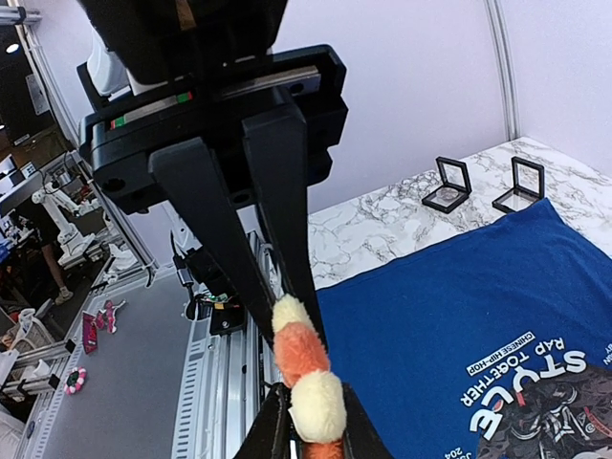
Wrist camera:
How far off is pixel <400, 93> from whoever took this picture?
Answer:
66.5 cm
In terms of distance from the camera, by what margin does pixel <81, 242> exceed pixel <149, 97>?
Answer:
106.9 cm
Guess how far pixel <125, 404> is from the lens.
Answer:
44.7 cm
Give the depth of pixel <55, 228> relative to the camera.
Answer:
274.2 cm
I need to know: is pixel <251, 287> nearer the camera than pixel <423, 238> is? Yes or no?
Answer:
yes
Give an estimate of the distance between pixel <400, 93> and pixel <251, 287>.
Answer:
69.0 cm
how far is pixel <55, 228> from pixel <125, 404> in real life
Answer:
328.7 cm
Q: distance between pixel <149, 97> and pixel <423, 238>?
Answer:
50.8 cm
